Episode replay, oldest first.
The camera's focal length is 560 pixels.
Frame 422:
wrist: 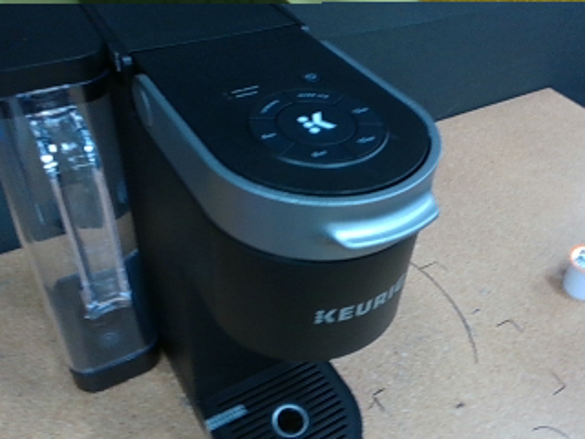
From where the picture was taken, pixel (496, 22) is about 787 millimeters away.
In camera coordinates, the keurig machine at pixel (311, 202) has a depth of 226 millimeters.
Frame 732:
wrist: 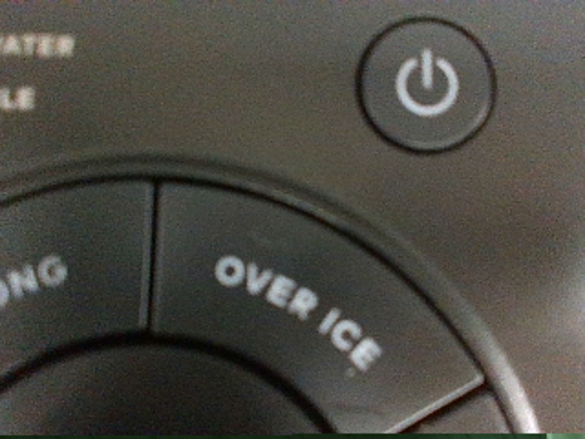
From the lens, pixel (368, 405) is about 47 millimeters away.
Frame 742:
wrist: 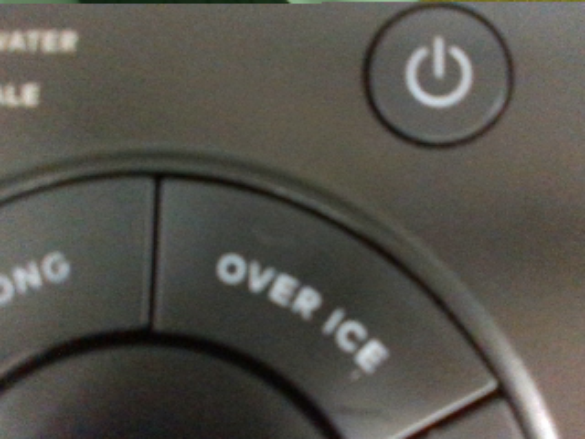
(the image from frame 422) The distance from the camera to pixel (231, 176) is 235 millimeters.
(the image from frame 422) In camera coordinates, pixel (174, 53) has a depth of 315 millimeters.
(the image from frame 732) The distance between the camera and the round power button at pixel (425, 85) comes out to 51 millimeters.
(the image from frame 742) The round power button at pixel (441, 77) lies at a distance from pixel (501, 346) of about 23 millimeters.
